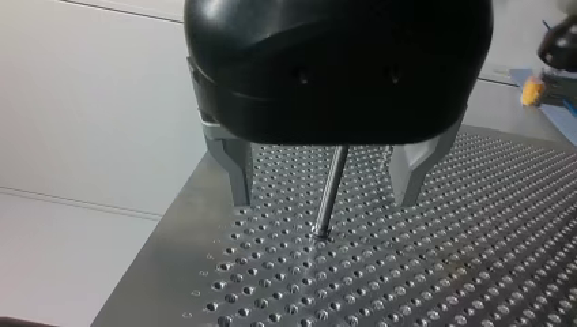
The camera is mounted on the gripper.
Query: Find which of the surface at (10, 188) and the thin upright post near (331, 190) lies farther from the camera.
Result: The surface at (10, 188).
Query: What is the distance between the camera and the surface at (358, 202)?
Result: Roughly 42.9 centimetres.
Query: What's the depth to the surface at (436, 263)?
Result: Roughly 35.3 centimetres.
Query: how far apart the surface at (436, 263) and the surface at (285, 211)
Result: Roughly 13.9 centimetres.
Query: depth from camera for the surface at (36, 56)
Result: Roughly 125.1 centimetres.
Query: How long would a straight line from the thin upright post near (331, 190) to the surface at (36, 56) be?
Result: Roughly 127.3 centimetres.
